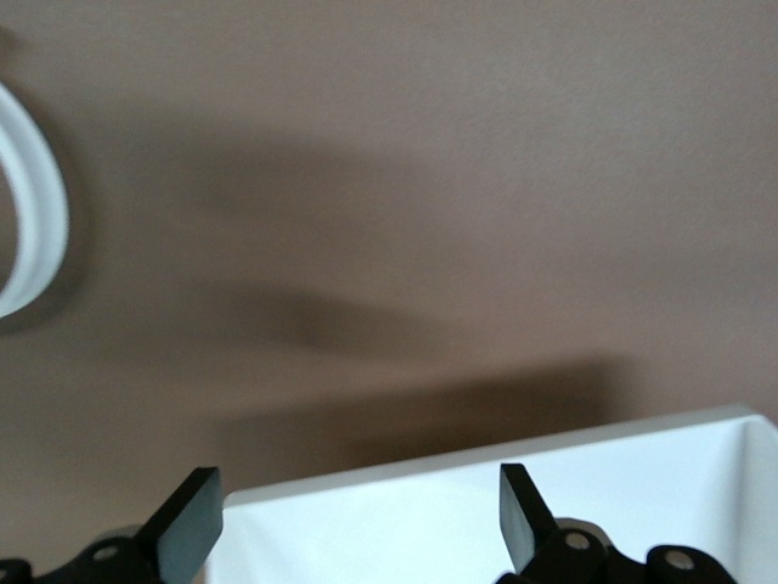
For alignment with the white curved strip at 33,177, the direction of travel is left.
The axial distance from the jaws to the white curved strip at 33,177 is 3in.
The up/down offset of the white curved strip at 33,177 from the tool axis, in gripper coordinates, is 5in up.
